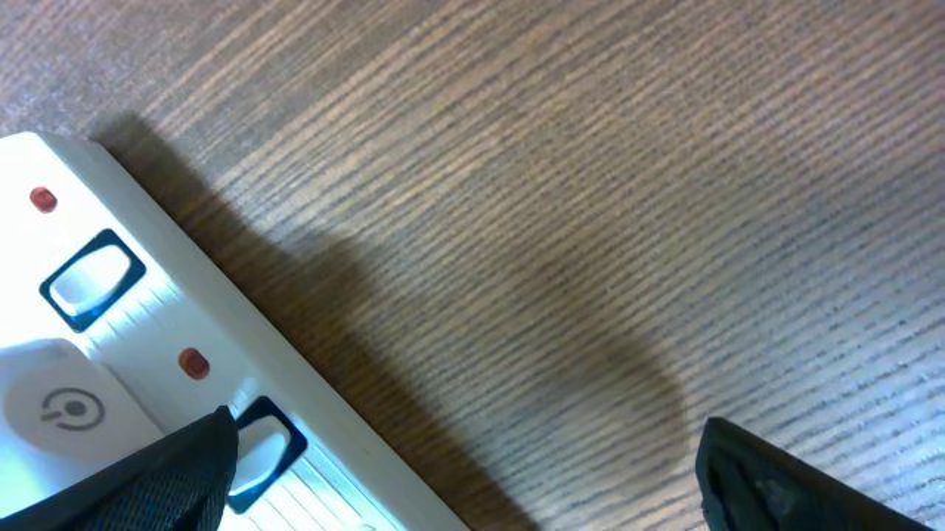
- how far is the switch @ x=265, y=441 in front of gripper along the direction its pointing
Tell me briefly.
- Around 0.6 centimetres forward.
- Lining up with the switch @ x=265, y=441 — what's the left/right and up/down move for the gripper? Tell me briefly.
- Move 4.4 centimetres to the left and 0.7 centimetres down.
